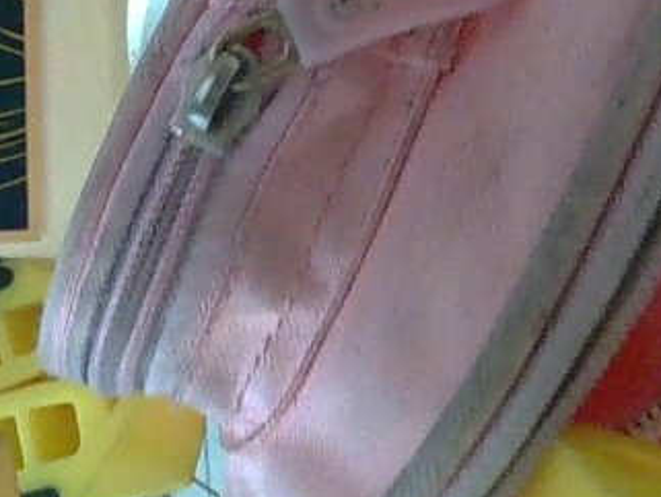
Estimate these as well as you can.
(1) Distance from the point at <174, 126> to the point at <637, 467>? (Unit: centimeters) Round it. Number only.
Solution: 6
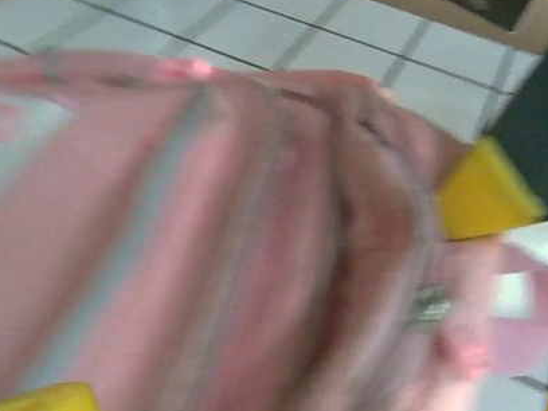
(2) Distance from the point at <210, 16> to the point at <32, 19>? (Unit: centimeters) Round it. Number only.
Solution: 17
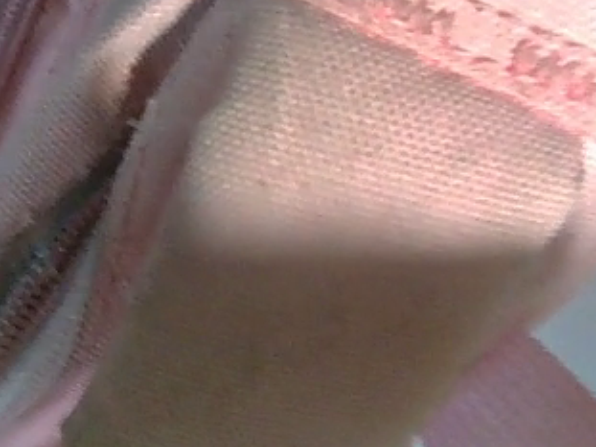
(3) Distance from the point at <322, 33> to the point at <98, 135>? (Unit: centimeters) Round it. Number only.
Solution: 3
